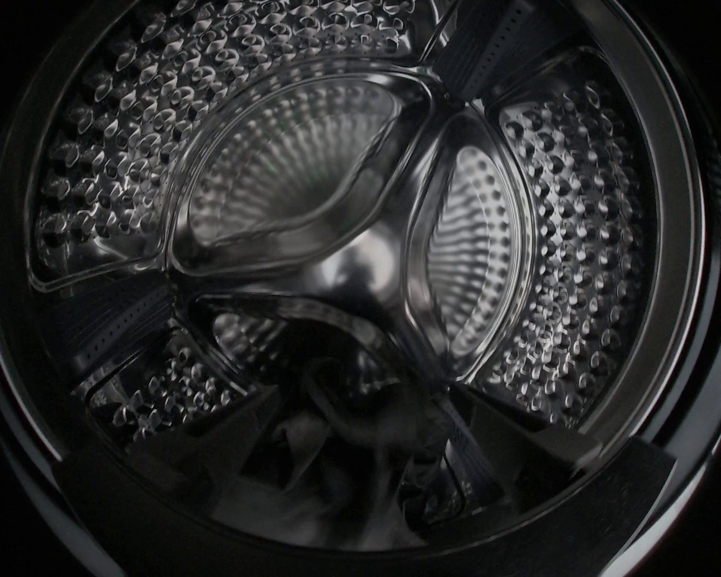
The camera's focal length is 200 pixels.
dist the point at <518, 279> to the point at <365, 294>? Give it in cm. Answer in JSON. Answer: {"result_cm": 24.5}
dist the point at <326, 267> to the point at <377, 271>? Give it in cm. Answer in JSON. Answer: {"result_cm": 4.9}
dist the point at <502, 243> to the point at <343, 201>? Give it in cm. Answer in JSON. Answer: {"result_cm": 22.9}
